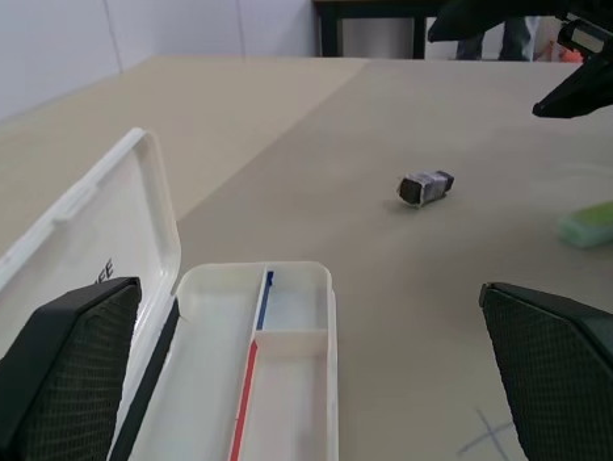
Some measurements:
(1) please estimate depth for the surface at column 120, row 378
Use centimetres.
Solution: The z-distance from the camera to the surface at column 120, row 378 is 8.9 cm.
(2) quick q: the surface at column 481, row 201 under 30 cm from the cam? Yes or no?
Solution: No
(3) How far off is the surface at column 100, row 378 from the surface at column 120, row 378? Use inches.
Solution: The distance separating the surface at column 120, row 378 and the surface at column 100, row 378 is roughly 0.5 in.
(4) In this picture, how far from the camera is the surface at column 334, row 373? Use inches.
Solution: The surface at column 334, row 373 appears at a camera distance of 8.6 in.
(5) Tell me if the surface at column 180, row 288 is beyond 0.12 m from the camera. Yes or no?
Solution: Yes
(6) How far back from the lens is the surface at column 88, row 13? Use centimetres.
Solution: The distance from the camera to the surface at column 88, row 13 is 71.9 cm.
